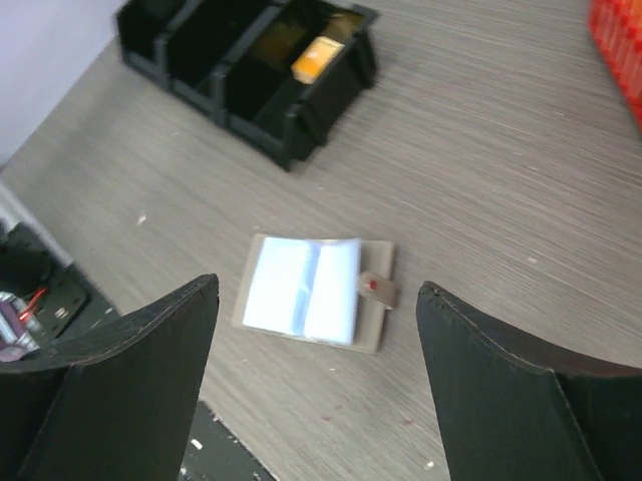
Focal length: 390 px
<question>Looking at this photo, what's the depth of pixel 153,464?
A) 10 centimetres
B) 29 centimetres
C) 17 centimetres</question>
<answer>A) 10 centimetres</answer>
<question>How distant is pixel 153,464 from pixel 331,195?
A) 59 centimetres
B) 12 centimetres
C) 35 centimetres
D) 21 centimetres</question>
<answer>C) 35 centimetres</answer>
<question>depth from camera for pixel 170,19
A) 94 centimetres
B) 36 centimetres
C) 23 centimetres
D) 58 centimetres</question>
<answer>D) 58 centimetres</answer>
<question>Along the viewing direction, how far away is pixel 368,112?
A) 88 centimetres
B) 45 centimetres</question>
<answer>B) 45 centimetres</answer>
<question>In terms of distance from the camera, does pixel 331,195 exceed pixel 382,438?
A) No
B) Yes</question>
<answer>B) Yes</answer>
<question>Compute the depth of pixel 447,62 in camera coordinates.
A) 202 centimetres
B) 20 centimetres
C) 94 centimetres
D) 44 centimetres</question>
<answer>D) 44 centimetres</answer>
